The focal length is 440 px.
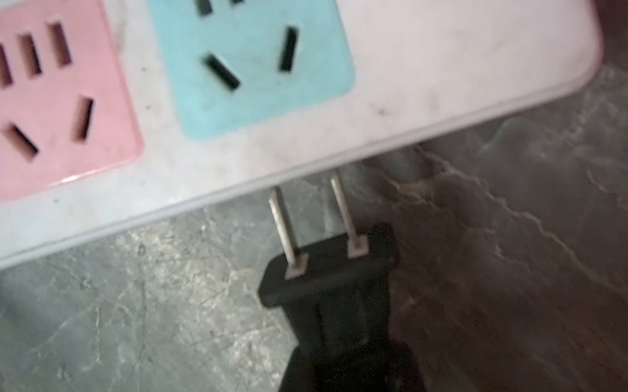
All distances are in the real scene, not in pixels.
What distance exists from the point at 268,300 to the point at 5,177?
0.183 feet

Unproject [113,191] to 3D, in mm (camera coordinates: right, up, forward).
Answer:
(-38, 2, 89)

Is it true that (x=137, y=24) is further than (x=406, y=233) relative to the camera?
No

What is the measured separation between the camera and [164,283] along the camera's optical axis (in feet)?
0.41

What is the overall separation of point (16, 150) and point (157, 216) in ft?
0.10

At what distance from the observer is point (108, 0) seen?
3.22 inches

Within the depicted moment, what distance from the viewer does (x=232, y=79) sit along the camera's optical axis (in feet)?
0.26

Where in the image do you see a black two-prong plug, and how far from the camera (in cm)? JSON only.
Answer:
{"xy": [327, 276], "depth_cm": 8.6}

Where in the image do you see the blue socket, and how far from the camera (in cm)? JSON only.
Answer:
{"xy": [245, 16], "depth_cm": 7.8}

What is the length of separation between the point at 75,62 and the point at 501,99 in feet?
0.26

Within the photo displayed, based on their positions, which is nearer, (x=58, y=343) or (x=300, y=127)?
(x=300, y=127)

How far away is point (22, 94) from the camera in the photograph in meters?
0.09

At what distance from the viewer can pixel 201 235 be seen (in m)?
0.12

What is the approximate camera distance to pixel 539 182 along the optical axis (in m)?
0.10

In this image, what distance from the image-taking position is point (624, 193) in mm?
102

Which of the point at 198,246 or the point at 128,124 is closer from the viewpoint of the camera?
the point at 128,124

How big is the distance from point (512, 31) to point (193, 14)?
0.06 metres

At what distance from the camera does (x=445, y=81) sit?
75 mm

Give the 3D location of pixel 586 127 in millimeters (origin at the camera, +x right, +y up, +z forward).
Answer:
(66, 16, 100)
